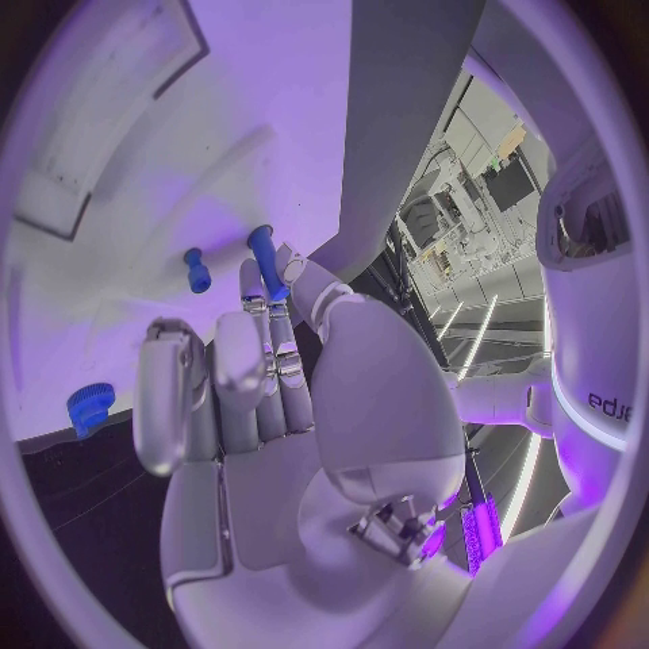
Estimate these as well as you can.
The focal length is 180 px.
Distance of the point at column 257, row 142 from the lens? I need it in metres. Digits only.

0.072

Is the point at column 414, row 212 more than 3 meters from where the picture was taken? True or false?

false

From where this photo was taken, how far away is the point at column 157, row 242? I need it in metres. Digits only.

0.072

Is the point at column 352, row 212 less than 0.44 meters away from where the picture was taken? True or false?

true

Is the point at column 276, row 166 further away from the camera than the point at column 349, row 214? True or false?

false

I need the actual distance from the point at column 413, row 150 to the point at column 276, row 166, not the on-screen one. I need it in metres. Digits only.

0.178

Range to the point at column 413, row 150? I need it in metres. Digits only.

0.163

